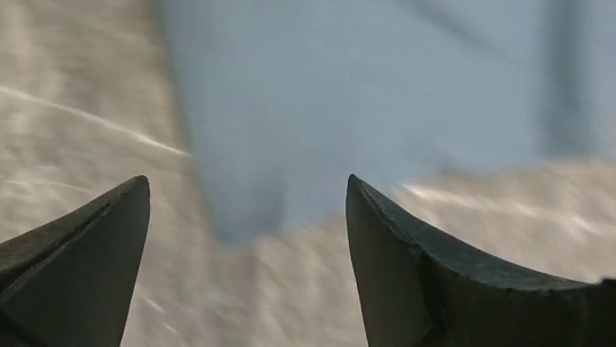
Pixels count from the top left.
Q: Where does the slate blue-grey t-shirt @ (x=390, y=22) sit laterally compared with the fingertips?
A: Right 7.1 centimetres
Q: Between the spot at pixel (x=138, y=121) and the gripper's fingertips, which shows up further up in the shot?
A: The spot at pixel (x=138, y=121)
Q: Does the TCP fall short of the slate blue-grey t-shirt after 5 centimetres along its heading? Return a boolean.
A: True
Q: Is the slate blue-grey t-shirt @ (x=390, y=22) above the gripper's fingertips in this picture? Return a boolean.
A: True
